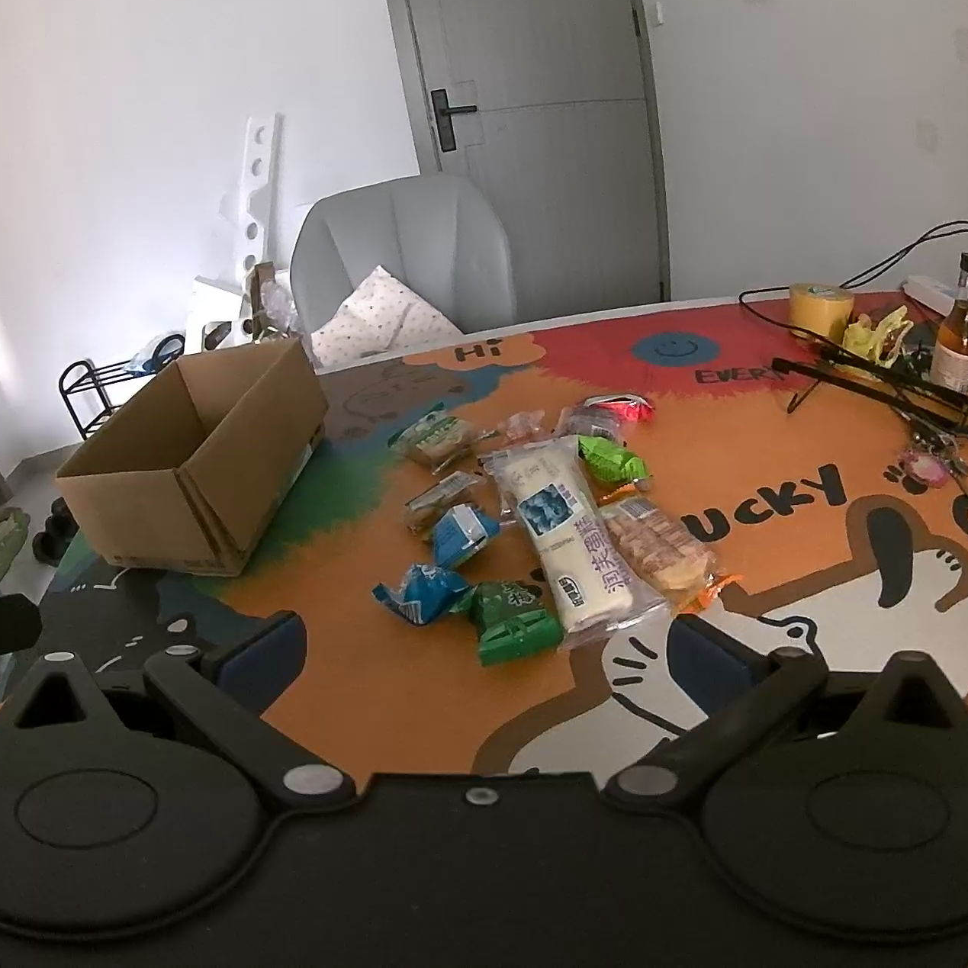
<question>Does a 1 centimetre opening suffice to grasp the blue wrapper at pixel <421, 591> across its width? Return a boolean.</question>
<answer>False</answer>
<question>What's the depth to the long white packet in centimeters?</question>
<answer>Roughly 31.6 centimetres.</answer>
<question>the small brown bottle or the snacks nearer to camera</question>
<answer>The snacks.</answer>
<question>In three-dimensional space, how far apart are the snacks at pixel <528, 503> and the tabletop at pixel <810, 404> in centimeters?</question>
<answer>Roughly 30.0 centimetres.</answer>
<question>Give an estimate of the distance between the blue wrapper at pixel <421, 591> and the green wrapper at pixel <512, 622>. Answer in centimeters.</question>
<answer>Roughly 5.9 centimetres.</answer>
